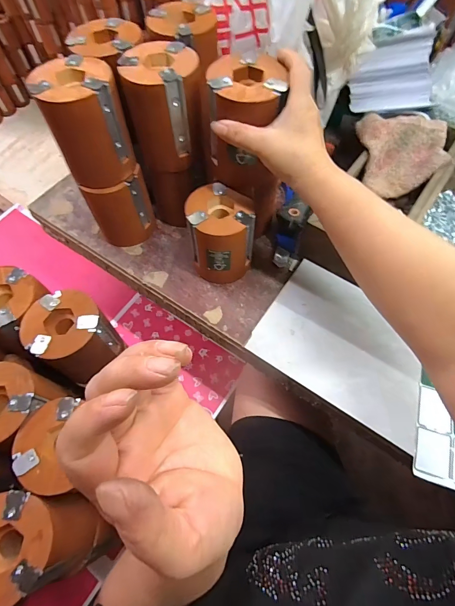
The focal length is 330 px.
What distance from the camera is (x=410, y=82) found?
467mm

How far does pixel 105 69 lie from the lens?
323 millimetres

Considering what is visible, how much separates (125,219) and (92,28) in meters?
0.20

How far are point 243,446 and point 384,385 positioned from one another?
216 millimetres

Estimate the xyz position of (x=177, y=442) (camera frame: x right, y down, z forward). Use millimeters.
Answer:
(-26, 74, 174)

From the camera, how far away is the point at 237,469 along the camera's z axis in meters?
0.19

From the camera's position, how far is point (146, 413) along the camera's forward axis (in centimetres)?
16.5

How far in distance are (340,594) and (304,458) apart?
9.89 inches

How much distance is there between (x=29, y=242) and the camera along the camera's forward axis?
787mm

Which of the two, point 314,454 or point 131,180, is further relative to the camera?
point 314,454

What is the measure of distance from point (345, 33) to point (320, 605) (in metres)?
0.51

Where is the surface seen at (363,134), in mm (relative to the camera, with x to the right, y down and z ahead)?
(187, -232, 456)

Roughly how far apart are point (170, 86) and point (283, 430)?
44.0cm

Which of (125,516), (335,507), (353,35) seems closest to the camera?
(125,516)

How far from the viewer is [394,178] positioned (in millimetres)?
465

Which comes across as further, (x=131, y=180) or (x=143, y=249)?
(x=143, y=249)

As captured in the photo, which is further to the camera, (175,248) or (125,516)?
(175,248)

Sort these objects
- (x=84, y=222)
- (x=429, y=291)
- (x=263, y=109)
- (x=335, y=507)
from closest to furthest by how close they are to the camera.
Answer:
(x=429, y=291), (x=263, y=109), (x=335, y=507), (x=84, y=222)

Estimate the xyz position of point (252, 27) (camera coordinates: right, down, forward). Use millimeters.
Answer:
(27, -299, 360)

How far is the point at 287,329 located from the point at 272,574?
232 millimetres

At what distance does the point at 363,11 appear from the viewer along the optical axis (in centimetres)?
34.2

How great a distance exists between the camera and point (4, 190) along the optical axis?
133.2 cm

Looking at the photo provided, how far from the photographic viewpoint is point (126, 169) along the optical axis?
15.15 inches
